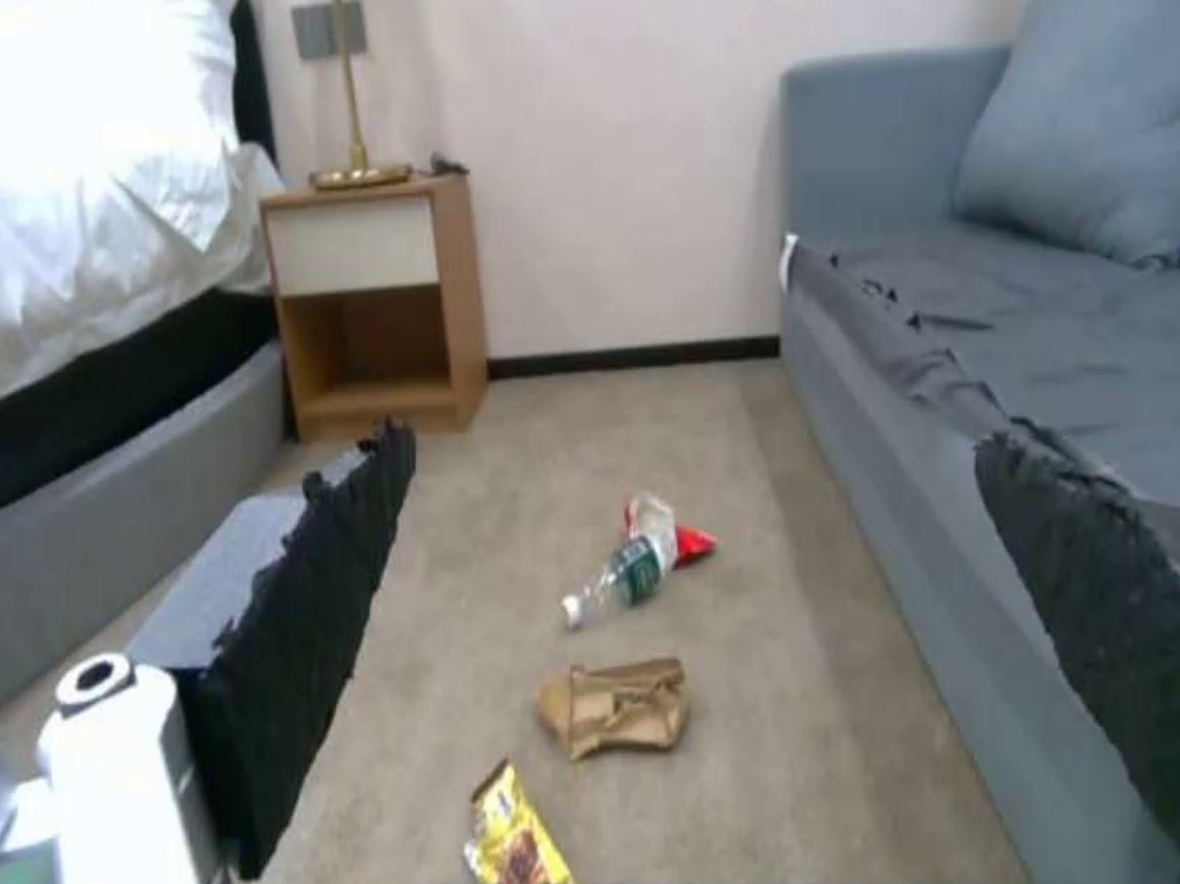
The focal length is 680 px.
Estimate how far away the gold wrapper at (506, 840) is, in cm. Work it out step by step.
Physical span ≈ 7.9 cm
Edge pixels: (468, 861), (541, 821)
Span in pixels = √((541 - 468)² + (861 - 821)²) = 83 px
Depth = focal length · physical span / span in pixels = 680 · 7.9 / 83 = 64.7 cm
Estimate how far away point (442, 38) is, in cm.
171.7
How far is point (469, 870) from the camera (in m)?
0.676
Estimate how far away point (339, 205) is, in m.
1.478
